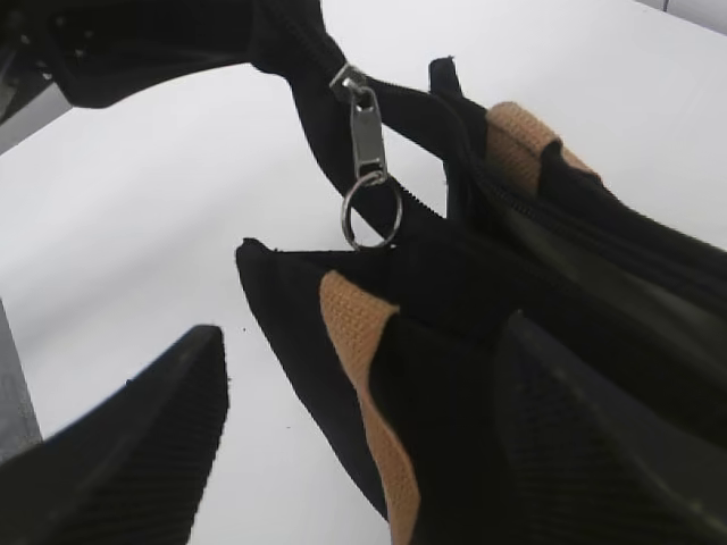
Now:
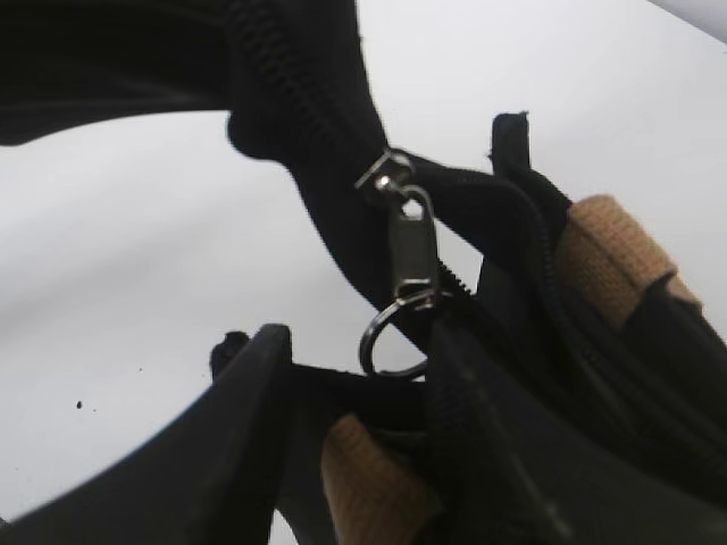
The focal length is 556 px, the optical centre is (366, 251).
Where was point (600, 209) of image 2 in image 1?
[506, 109]
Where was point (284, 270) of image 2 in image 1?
[290, 249]
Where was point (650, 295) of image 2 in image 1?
[547, 160]
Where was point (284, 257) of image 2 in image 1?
[289, 238]
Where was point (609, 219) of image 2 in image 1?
[512, 115]
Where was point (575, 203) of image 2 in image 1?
[489, 110]
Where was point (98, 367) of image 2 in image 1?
[140, 353]
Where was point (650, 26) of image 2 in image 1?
out of view
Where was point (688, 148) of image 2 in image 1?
[621, 94]
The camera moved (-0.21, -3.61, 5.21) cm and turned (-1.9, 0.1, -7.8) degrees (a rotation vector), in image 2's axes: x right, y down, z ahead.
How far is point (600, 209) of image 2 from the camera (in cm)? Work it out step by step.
In image 1: (506, 109)
Lens distortion: small
Corrected for the turn = (506, 109) rotated by (1.9, -0.1, 7.8) degrees = (526, 110)
Disparity in y = 110 - 209 = -99 px
Pixels from centre = 110 - 251 = -141 px
Depth = (focal length × move down - pixels from centre × move ahead) / disparity = (556 × (-3.61) - (-141) × 5.21) / (-99) = (-2007.16 - (-734.61)) / (-99) = -1272.55 / (-99) = 12.9 cm
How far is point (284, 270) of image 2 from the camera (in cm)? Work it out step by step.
In image 1: (290, 249)
Lens distortion: small
Corrected for the turn = (290, 249) rotated by (1.9, -0.1, 7.8) degrees = (291, 220)
Disparity in y = 220 - 270 = -50 px
Pixels from centre = 220 - 251 = -31 px
Depth = (focal length × move down - pixels from centre × move ahead) / disparity = (556 × (-3.61) - (-31) × 5.21) / (-50) = (-2007.16 - (-161.51)) / (-50) = -1845.65 / (-50) = 36.9 cm
